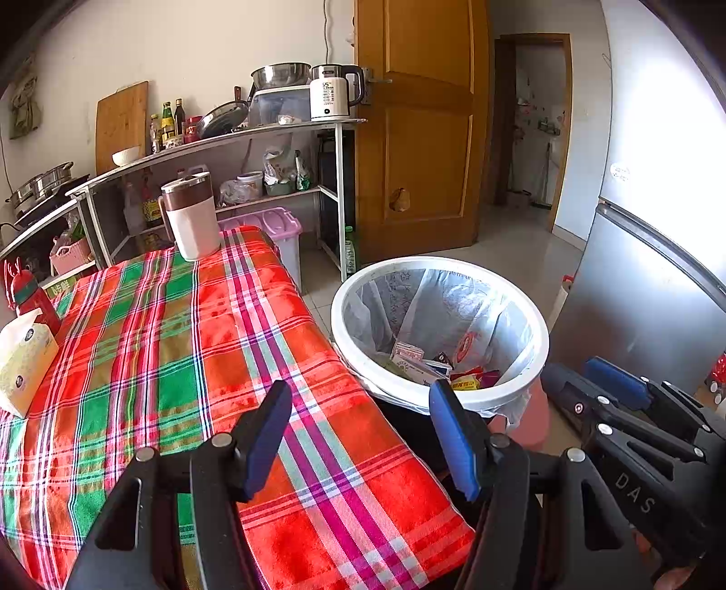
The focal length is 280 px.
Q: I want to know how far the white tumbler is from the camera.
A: 35.8 centimetres
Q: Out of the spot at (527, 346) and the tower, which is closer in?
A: tower not visible
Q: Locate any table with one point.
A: (150, 344)
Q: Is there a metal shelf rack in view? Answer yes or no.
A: yes
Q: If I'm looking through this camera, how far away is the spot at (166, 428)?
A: 17.3 centimetres
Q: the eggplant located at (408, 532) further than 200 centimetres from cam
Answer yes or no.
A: not in frame
